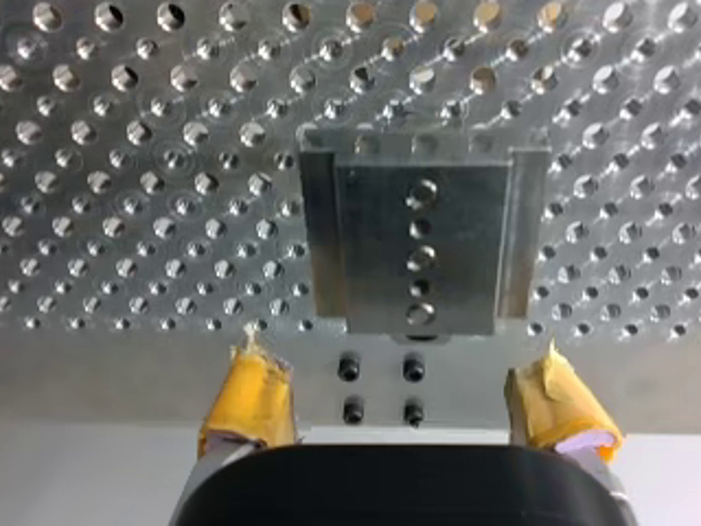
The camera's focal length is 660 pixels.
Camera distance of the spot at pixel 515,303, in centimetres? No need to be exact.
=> 14 cm.
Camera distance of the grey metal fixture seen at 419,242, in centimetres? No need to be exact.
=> 13 cm.
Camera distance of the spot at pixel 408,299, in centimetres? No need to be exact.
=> 14 cm.
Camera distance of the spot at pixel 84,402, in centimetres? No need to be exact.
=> 34 cm.
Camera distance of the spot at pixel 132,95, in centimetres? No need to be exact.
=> 24 cm.
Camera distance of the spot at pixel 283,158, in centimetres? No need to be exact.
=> 25 cm.
